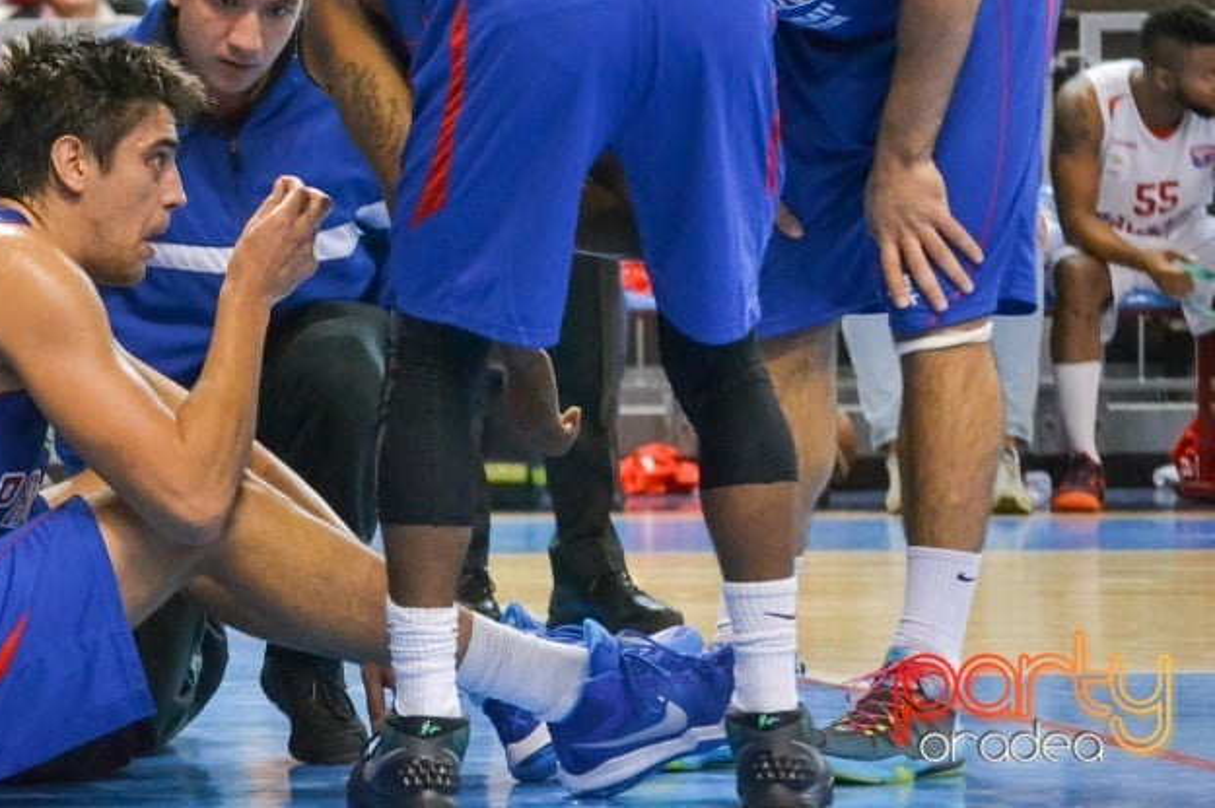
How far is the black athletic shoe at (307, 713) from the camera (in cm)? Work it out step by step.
Edge pixels: (282, 648), (327, 767)
Actual span parallel to the image plane ≈ 17.7 cm
Span in the image = √((327 − 282)² + (767 − 648)²) = 127 px
Focal length ≈ 5170 px
Depth = focal length × actual span / span in the image = 5170 × 17.7 / 127 = 720.5 cm
